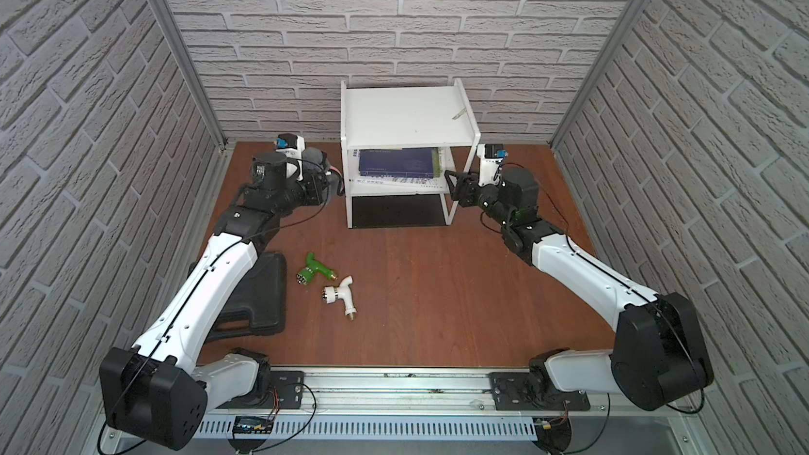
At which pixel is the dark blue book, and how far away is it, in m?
(401, 163), 0.896 m
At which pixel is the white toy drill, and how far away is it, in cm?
(343, 291), 87.1 cm
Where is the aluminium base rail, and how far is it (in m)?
(379, 394), 0.761 m
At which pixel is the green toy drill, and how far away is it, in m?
(313, 266), 0.923 m
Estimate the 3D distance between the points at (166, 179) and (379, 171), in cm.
57.3
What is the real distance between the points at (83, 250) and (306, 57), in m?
0.697
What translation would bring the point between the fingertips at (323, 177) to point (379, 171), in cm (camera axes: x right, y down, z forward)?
12.8, -1.3, 9.2
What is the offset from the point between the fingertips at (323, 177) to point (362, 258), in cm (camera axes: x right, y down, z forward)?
8.3, 22.3, 17.1
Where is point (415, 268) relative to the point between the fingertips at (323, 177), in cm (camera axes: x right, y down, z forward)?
22.6, 24.5, 15.9
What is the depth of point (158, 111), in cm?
90.5
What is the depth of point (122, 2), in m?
0.774
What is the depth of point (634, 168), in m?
0.895
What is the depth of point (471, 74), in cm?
106.2
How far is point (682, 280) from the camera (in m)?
0.757
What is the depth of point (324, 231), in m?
1.000
